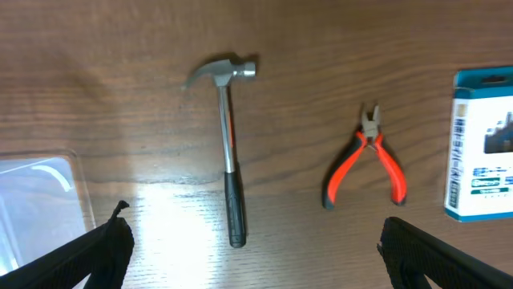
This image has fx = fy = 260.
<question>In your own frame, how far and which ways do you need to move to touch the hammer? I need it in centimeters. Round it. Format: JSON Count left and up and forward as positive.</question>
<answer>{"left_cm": 3, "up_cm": 3, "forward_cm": 16}</answer>
